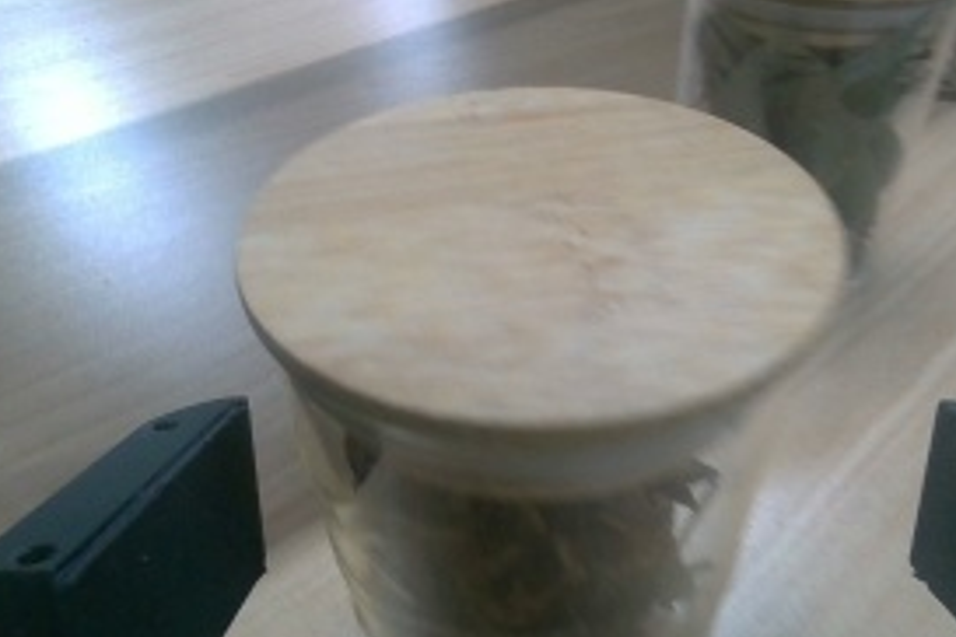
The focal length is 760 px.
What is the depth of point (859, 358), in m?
0.193
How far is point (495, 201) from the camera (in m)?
0.090
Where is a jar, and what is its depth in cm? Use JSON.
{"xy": [817, 40], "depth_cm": 16.9}
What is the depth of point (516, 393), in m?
0.067
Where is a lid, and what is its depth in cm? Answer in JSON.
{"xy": [541, 260], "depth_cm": 8.1}
